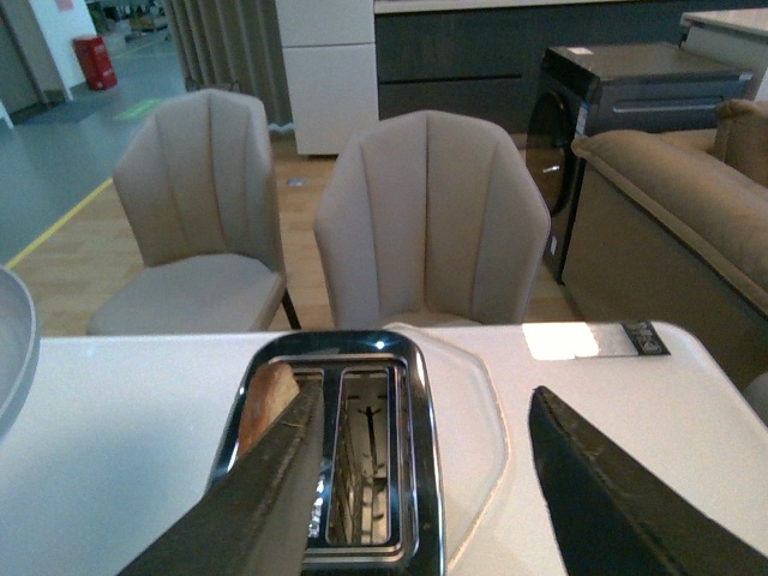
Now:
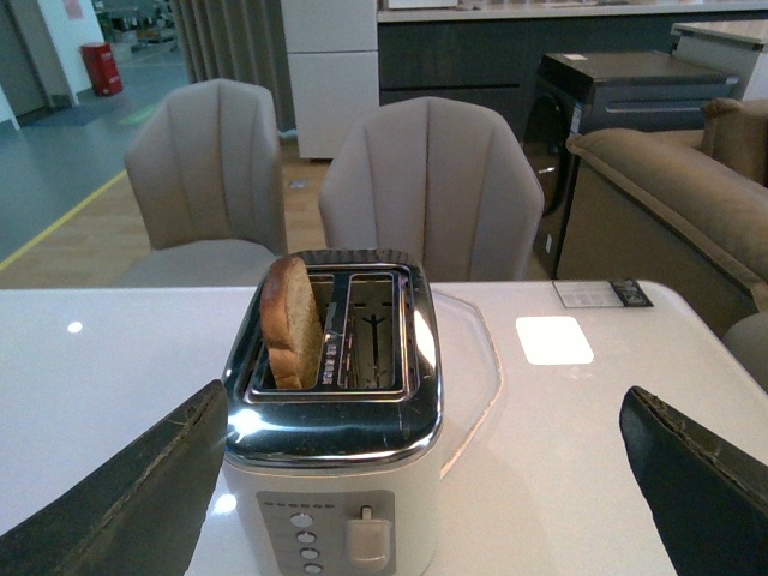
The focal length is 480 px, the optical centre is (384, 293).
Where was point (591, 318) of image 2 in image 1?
[603, 371]
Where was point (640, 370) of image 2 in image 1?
[657, 434]
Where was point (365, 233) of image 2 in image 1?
[363, 258]
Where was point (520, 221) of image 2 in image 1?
[525, 244]
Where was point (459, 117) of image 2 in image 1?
[460, 133]
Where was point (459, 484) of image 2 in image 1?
out of view
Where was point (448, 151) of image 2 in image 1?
[449, 170]
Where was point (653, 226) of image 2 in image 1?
[663, 238]
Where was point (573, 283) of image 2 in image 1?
[583, 325]
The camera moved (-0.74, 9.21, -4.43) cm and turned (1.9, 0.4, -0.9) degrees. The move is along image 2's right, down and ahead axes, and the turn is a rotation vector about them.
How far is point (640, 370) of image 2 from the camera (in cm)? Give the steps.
Same point in image 1: (657, 434)
Lens distortion: small
With the camera's turn undone = (657, 434) rotated by (-1.9, -0.4, 0.9) degrees = (653, 455)
Parallax in y = 455 − 370 = 85 px
Pixels from centre = 455 − 293 = 162 px
Depth = (focal length × move down − pixels from centre × move ahead) / parallax = (480 × 9.21 − 162 × (-4.43)) / 85 = (4420.8 − (-717.66)) / 85 = 5138.46 / 85 = 60.5 cm
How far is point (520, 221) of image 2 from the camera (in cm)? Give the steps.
Same point in image 1: (525, 244)
Lens distortion: small
With the camera's turn undone = (525, 244) rotated by (-1.9, -0.4, 0.9) degrees = (522, 262)
Parallax in y = 262 − 221 = 41 px
Pixels from centre = 262 − 293 = -31 px
Depth = (focal length × move down − pixels from centre × move ahead) / parallax = (480 × 9.21 − (-31) × (-4.43)) / 41 = (4420.8 − 137.33) / 41 = 4283.47 / 41 = 104.5 cm
